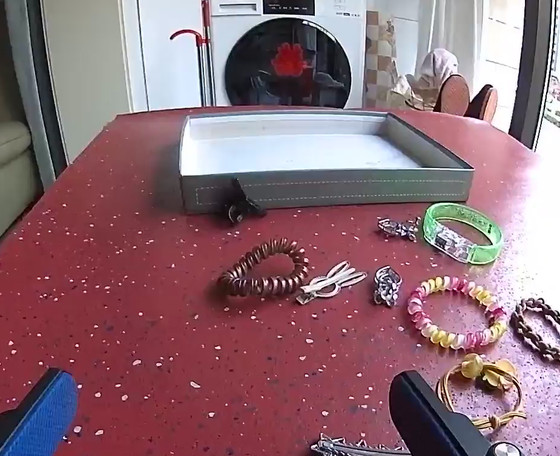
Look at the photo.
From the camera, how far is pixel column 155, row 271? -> 25.2 cm
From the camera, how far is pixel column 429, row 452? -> 7.7 cm
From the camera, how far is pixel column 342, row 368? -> 18.7 cm
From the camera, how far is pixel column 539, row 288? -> 24.9 cm
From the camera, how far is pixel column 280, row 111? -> 50.0 cm
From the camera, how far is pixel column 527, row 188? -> 42.0 cm
